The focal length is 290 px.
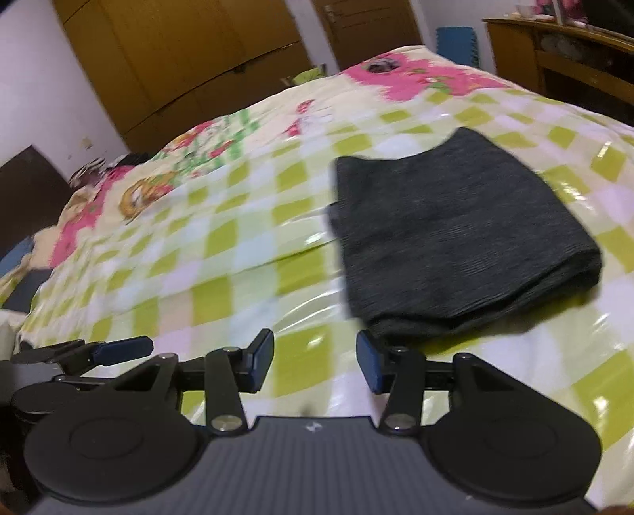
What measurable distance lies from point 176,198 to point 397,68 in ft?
2.595

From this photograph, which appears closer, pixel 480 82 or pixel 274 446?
pixel 274 446

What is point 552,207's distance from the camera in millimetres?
174

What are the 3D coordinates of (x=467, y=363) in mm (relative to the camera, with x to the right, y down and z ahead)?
(48, 29, 79)

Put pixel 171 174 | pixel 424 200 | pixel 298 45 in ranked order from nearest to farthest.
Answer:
pixel 424 200, pixel 171 174, pixel 298 45

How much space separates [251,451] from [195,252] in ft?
1.261

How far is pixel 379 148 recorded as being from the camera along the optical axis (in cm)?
40.1

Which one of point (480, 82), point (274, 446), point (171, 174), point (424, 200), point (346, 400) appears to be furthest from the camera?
point (171, 174)

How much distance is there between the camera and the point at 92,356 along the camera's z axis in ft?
0.601

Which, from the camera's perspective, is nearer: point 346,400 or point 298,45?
point 346,400

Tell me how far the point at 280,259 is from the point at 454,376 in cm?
25.5

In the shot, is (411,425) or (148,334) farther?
(148,334)

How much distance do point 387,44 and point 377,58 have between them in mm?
1606

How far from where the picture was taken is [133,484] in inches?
1.30

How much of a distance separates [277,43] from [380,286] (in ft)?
7.103

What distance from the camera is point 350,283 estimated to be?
0.200 m

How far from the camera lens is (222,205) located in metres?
0.472

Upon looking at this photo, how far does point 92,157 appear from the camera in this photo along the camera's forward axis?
1572 millimetres

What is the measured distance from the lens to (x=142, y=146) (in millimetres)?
1989

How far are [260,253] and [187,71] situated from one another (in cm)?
212.2

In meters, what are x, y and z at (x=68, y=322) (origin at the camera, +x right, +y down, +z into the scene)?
(-0.479, 0.105, 0.423)

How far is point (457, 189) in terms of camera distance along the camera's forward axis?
0.807 ft

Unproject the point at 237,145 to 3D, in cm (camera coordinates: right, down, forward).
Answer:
(-18.0, -29.5, 64.8)
